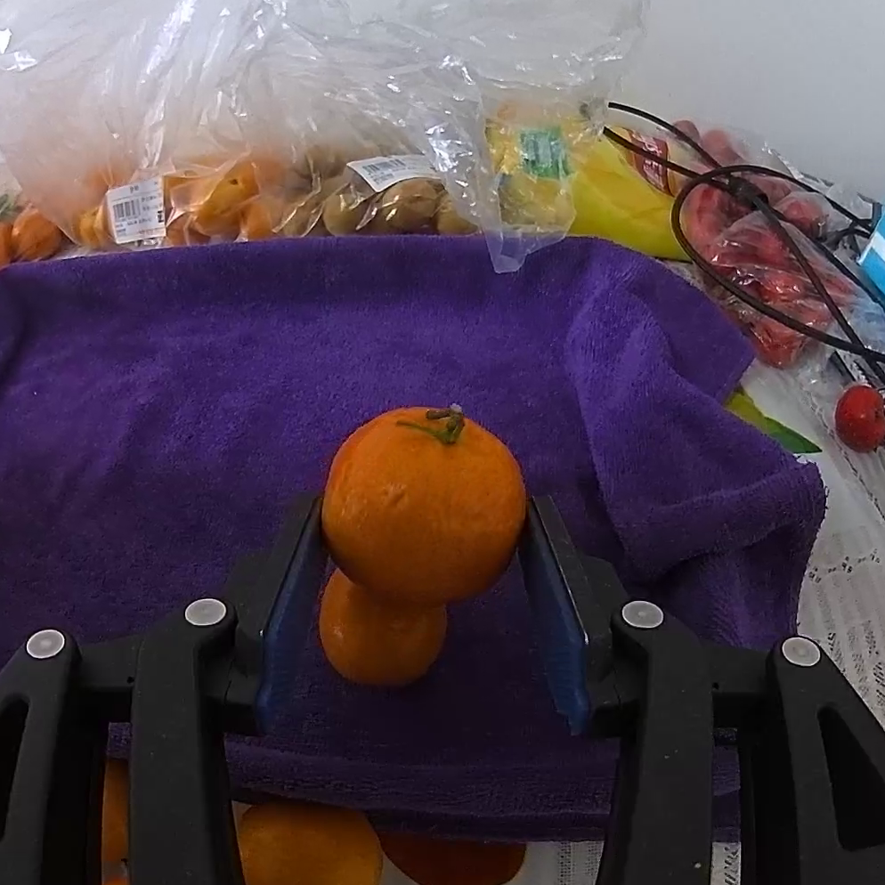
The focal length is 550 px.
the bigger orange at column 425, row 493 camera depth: 97 mm
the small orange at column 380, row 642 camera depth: 112 mm
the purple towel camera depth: 198 mm
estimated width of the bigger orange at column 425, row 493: 40 mm
